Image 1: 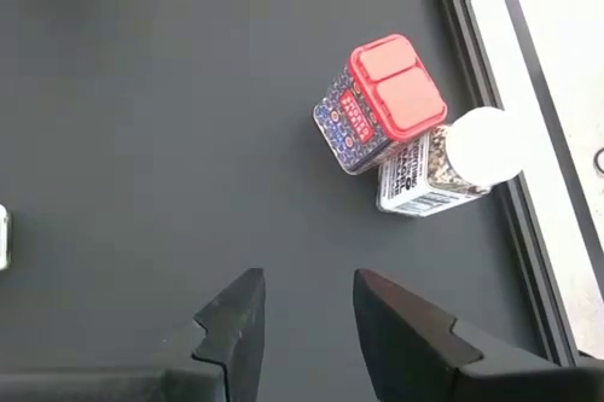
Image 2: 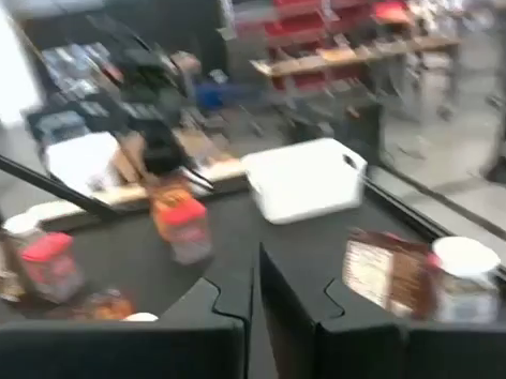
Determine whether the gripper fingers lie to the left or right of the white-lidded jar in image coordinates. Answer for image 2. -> left
